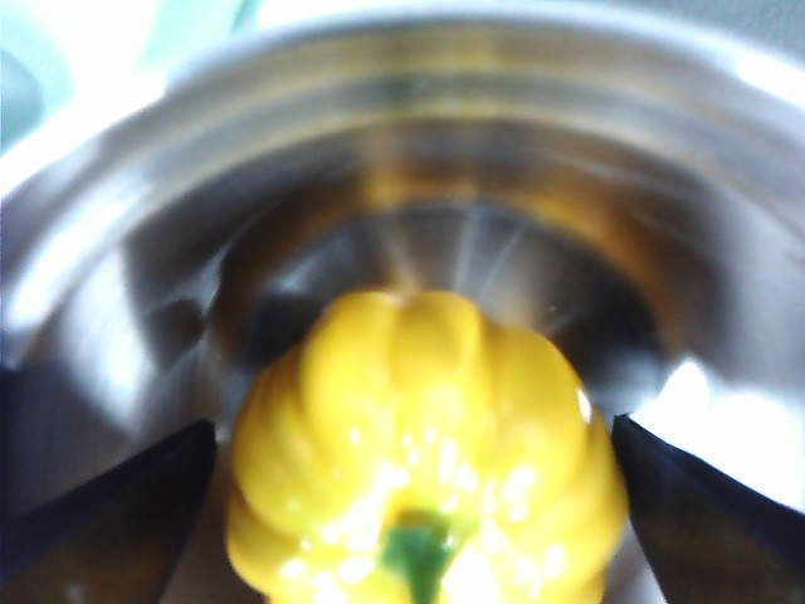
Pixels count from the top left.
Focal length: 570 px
### To center the yellow pumpkin at (428, 427) on the gripper's axis, what sideways and vertical motion is required? No need to be exact. Answer in a sentence.
Pointing the fingers straight at the yellow pumpkin at (428, 427) calls for a shift of 1 millimetre to the right and 21 millimetres up.

